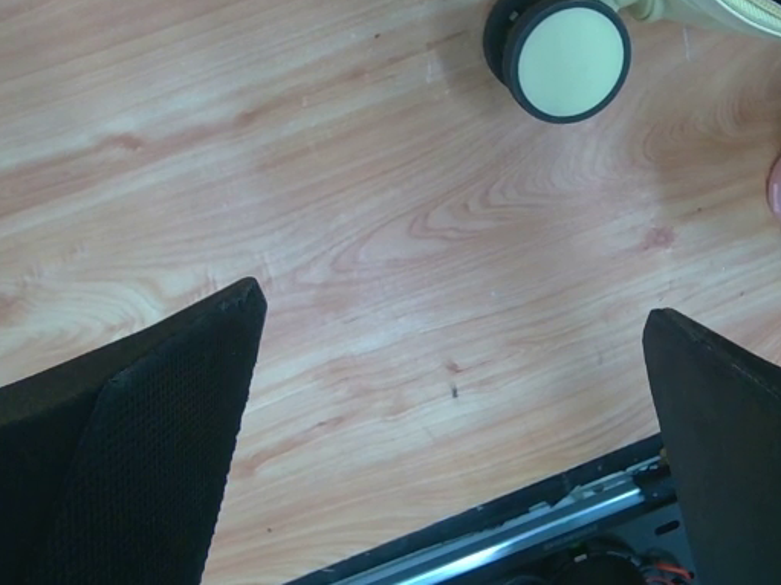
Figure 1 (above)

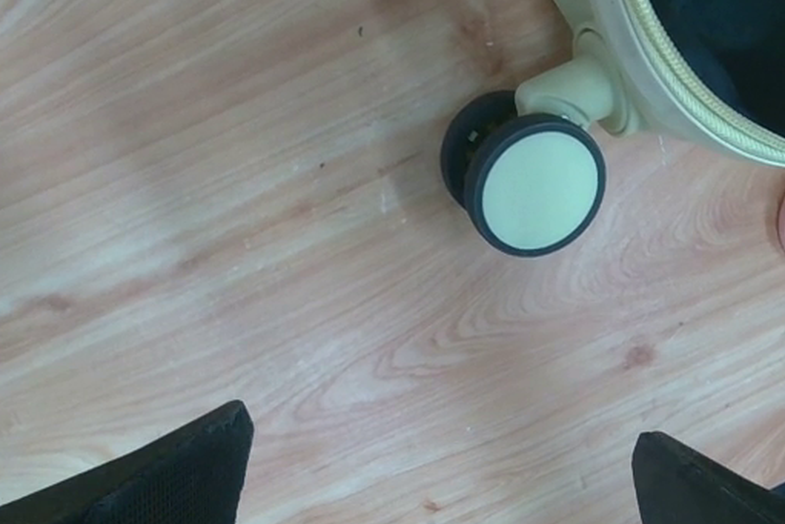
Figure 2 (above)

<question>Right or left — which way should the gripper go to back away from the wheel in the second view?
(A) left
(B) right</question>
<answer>(A)</answer>
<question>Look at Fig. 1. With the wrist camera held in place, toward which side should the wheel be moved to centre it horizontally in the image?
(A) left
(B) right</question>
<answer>(A)</answer>
